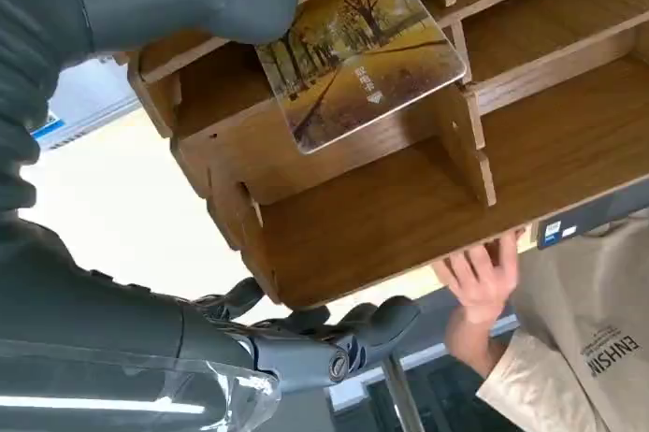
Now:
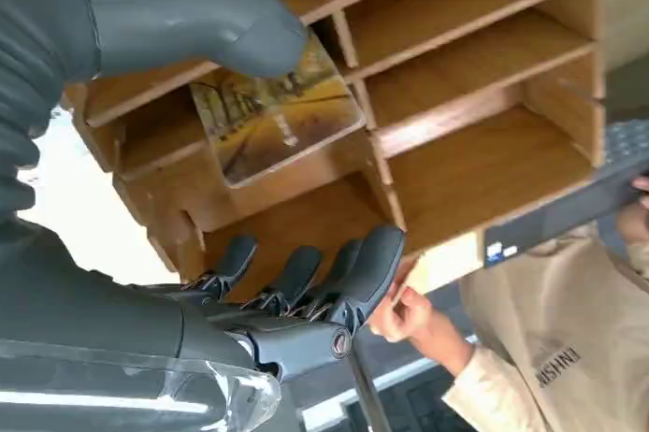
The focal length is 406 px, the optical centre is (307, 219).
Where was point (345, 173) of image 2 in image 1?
[426, 132]
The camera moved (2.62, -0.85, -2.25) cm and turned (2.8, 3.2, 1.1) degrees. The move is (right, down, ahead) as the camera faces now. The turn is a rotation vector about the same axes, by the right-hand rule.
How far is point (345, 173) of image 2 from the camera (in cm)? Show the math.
Match in image 1: (426, 132)
Lens distortion: small
Corrected for the turn = (426, 132) rotated by (-2.8, -3.2, -1.1) degrees = (399, 152)
Parallax in x = 399 − 345 = 54 px
Pixels from centre = 399 − 307 = 92 px
Depth = (focal length × move right − pixels from centre × move ahead) ÷ parallax = (406 × 2.62 − 92 × (-2.25)) ÷ 54 = (1063.72 − (-207)) ÷ 54 = 1270.72 ÷ 54 = 23.5 cm
